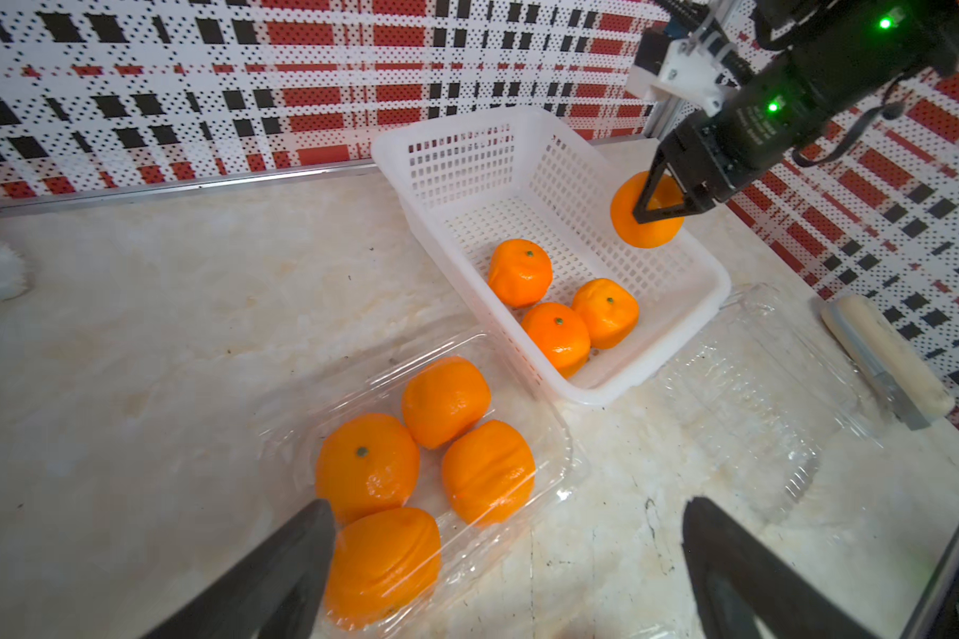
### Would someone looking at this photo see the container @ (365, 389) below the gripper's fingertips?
No.

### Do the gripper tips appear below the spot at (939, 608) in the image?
No.

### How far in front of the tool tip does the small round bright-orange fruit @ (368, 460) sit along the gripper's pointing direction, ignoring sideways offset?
Approx. 122 millimeters.

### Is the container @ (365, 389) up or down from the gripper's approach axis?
In the gripper frame, the vertical direction toward the container @ (365, 389) is down.

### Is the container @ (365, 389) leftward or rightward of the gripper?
Left, judging by the image.

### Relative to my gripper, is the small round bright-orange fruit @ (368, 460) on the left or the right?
Left.

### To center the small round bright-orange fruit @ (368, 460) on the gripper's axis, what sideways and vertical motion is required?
Shift 98 millimeters to the left and 112 millimeters down.

